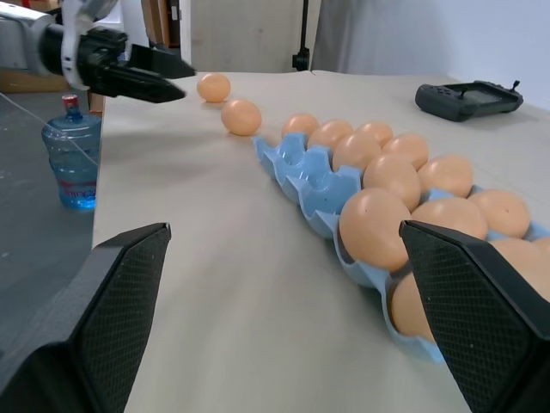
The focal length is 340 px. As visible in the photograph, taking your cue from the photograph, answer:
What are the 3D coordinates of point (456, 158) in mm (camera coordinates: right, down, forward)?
(152, -39, 271)

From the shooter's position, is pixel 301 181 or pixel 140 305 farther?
pixel 301 181

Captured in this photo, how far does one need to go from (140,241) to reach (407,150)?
0.278 metres

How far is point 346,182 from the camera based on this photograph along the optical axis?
258mm

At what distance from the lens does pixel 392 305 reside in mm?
172

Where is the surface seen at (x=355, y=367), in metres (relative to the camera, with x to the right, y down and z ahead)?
(0.042, 0.079, 0.165)

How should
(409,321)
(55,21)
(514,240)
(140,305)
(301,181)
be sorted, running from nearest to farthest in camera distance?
1. (140,305)
2. (409,321)
3. (514,240)
4. (301,181)
5. (55,21)

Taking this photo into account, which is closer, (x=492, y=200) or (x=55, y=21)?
(x=492, y=200)

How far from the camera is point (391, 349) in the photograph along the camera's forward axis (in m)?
0.175

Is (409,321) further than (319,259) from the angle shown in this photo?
No

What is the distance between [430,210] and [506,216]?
0.178ft

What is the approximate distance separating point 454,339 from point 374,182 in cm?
18.3

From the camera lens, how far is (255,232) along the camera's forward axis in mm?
250

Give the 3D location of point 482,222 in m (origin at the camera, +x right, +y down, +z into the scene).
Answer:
(0.132, 0.010, 0.208)

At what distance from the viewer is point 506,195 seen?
0.227 m

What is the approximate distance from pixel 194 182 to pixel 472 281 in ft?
0.855

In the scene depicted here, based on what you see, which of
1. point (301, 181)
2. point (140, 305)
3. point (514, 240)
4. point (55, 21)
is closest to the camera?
point (140, 305)

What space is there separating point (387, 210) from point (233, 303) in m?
0.102

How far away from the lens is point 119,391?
0.067m

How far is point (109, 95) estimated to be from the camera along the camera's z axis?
0.333 m

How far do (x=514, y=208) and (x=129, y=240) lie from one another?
24.3cm

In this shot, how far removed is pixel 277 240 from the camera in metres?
0.245

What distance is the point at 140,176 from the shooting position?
11.90 inches
